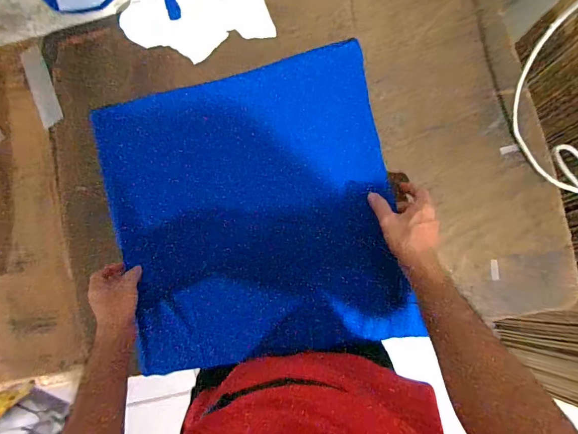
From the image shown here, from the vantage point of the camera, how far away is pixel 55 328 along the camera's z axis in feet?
2.094

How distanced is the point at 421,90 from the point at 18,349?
810 millimetres

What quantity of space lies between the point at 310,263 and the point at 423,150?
10.11 inches

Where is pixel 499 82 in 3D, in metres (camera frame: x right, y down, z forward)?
(0.341, -0.219, 0.649)

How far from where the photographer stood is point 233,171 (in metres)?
0.665

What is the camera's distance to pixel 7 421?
1.407 m

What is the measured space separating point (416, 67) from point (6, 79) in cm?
73.1

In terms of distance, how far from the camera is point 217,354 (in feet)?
2.017

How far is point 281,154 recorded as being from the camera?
67.2cm

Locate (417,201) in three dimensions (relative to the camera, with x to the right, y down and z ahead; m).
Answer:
(0.182, -0.022, 0.561)

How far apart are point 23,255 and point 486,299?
76.3cm

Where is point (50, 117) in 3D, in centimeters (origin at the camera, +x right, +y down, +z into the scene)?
(-43.2, -18.0, 66.3)

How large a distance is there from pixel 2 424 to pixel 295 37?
5.727ft

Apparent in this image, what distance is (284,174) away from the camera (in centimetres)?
66.9

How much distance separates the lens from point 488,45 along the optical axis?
65.6 centimetres

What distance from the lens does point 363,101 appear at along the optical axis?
2.125 ft

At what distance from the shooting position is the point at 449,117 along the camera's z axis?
25.01 inches

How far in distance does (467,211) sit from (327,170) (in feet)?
0.746
